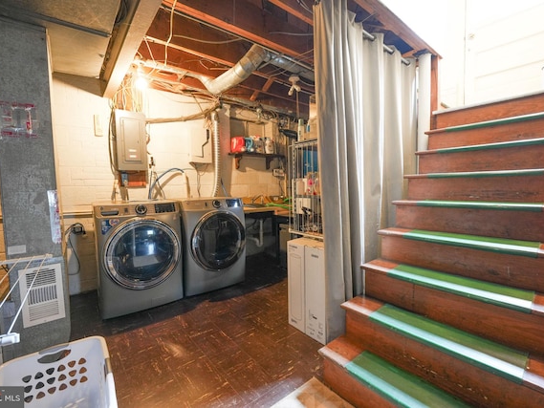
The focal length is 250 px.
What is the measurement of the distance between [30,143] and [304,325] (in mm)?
2288

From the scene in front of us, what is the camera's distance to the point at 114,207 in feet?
7.12

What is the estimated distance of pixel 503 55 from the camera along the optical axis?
300 centimetres

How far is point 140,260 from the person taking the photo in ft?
7.52

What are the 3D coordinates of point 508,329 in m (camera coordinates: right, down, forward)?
(1.10, 0.59, 1.20)

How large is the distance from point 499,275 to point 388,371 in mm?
779

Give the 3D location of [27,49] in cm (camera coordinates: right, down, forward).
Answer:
(-152, -96, 149)

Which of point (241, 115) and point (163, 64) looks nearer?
point (163, 64)

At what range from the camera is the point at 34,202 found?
1.53 metres

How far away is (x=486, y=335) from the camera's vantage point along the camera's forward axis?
1.26 meters

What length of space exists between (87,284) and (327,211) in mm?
2821

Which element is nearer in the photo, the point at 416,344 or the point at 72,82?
the point at 416,344

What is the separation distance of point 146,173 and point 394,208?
2796mm

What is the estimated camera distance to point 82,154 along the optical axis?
2.67m

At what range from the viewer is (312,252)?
1.91 meters

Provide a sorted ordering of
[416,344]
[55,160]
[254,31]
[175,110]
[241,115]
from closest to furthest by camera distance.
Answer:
[416,344]
[55,160]
[254,31]
[175,110]
[241,115]

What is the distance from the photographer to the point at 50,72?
5.29 feet

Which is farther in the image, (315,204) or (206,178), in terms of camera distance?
(206,178)

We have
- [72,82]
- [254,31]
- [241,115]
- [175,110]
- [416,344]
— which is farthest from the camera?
[241,115]

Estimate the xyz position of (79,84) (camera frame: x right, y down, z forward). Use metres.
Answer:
(-2.08, -1.29, 2.63)

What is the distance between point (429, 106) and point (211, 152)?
8.57ft

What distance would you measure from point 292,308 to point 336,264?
0.71 m

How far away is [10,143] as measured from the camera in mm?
1465
